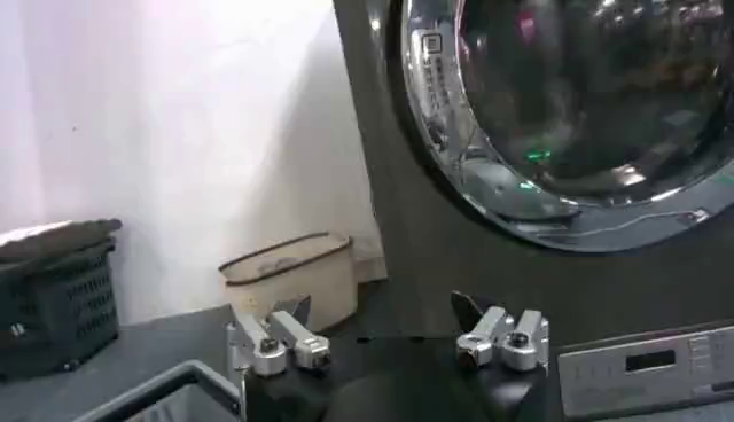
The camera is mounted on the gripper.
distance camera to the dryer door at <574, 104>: 537 mm
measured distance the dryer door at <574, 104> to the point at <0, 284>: 1374 mm
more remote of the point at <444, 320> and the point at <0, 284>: the point at <0, 284>
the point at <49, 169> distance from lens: 1249 mm
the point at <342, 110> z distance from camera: 1219 mm
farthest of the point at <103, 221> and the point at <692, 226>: the point at <103, 221>
